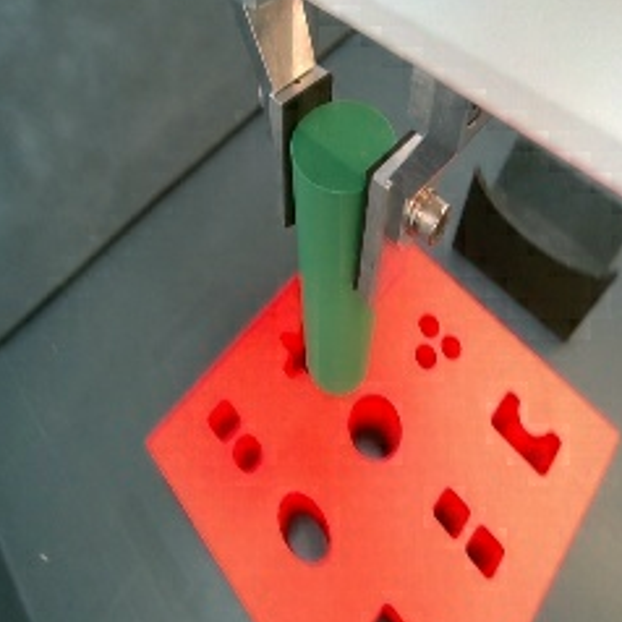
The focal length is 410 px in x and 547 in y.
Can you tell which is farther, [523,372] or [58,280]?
[58,280]

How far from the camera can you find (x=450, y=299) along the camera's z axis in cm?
31.1

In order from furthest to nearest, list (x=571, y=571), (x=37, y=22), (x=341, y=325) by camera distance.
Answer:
(x=37, y=22)
(x=571, y=571)
(x=341, y=325)

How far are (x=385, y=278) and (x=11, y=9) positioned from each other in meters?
0.394

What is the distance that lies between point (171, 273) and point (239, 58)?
198mm

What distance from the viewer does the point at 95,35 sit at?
379mm

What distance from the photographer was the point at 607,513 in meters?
0.293

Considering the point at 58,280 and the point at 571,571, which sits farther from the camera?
the point at 58,280

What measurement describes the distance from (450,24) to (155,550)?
0.313 metres

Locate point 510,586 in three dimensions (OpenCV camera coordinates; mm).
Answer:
(116, 121, 234)

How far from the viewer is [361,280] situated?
134 mm

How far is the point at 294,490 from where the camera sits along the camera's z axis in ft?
0.853

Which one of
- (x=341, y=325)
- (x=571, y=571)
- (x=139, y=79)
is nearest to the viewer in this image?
(x=341, y=325)

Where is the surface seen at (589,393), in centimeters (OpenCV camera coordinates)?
(22.7, 5.0, 33.0)

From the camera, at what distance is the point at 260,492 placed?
0.260 metres

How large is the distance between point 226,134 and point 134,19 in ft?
0.381

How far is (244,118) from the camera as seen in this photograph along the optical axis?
0.463 metres

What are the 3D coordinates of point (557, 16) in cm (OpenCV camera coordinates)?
(3.7, -3.3, 6.2)

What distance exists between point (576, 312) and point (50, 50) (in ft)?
1.567

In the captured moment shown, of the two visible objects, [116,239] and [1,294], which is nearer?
[1,294]

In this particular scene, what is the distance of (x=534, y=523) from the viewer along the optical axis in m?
0.247

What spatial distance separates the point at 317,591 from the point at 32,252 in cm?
33.3

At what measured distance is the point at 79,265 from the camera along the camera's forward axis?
1.283 feet
